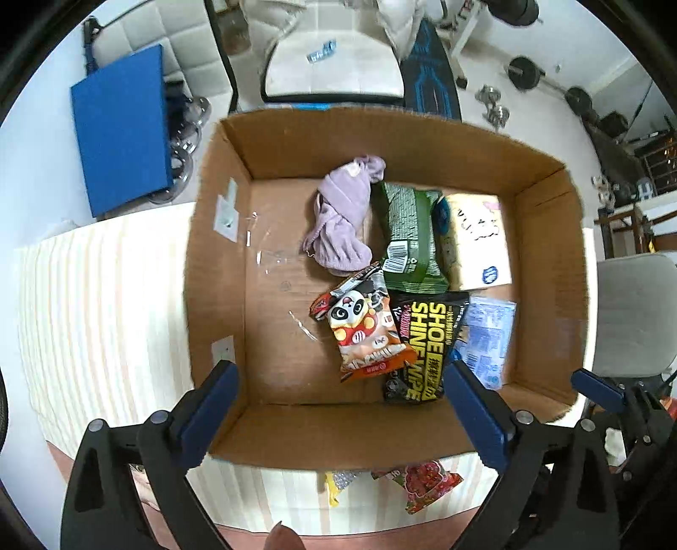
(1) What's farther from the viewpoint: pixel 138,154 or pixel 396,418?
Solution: pixel 138,154
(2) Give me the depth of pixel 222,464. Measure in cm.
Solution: ~22.9 cm
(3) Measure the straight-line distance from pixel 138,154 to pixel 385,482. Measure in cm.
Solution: ~79.1 cm
